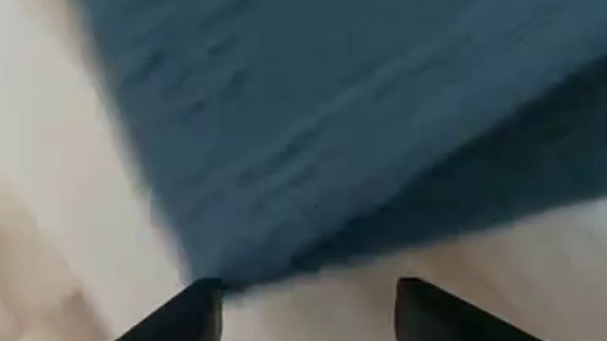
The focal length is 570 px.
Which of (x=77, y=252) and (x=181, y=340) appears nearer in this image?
(x=181, y=340)

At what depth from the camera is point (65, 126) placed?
19.5cm

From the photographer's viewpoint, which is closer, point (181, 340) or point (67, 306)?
point (181, 340)

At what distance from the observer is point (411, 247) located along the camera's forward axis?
6.24 inches

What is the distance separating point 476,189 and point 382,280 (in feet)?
0.117

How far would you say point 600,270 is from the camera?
14.5 centimetres

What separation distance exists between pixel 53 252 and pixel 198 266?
0.086 metres

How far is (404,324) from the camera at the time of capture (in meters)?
0.101

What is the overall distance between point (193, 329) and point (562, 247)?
4.23 inches

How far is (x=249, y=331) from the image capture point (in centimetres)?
16.9

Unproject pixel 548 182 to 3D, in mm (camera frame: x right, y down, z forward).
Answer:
(62, 3, 149)

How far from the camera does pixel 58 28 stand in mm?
199

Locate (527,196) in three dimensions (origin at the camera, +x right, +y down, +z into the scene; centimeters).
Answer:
(5.7, 0.7, 15.0)

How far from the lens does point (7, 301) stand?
0.196 m

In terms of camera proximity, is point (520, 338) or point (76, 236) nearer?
point (520, 338)

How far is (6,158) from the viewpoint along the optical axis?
0.662ft

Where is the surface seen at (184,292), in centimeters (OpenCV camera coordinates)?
(-2.0, 2.0, 9.3)

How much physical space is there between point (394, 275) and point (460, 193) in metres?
0.029

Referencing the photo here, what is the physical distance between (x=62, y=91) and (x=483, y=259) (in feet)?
0.488

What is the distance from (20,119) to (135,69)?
0.094m

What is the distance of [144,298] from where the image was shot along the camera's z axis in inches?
7.10
